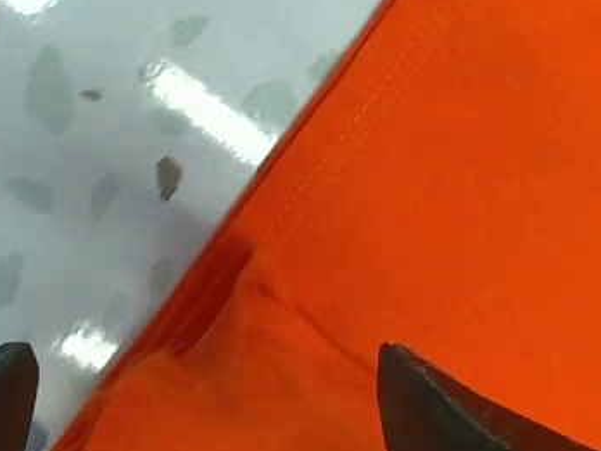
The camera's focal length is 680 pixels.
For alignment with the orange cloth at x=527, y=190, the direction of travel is right.
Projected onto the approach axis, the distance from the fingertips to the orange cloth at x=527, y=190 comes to 3.2 in.
